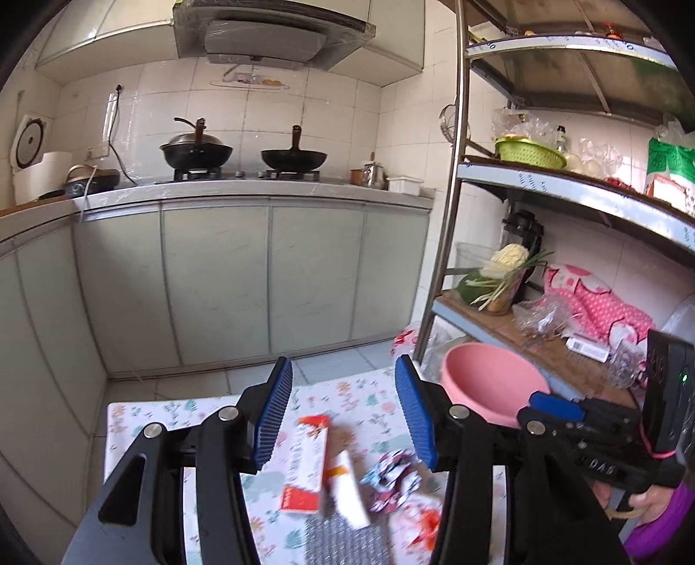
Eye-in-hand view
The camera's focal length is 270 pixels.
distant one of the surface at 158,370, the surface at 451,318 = The surface at 158,370
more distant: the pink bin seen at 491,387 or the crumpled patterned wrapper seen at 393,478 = The pink bin
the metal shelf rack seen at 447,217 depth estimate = 67.6 centimetres
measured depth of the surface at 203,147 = 79.5 centimetres
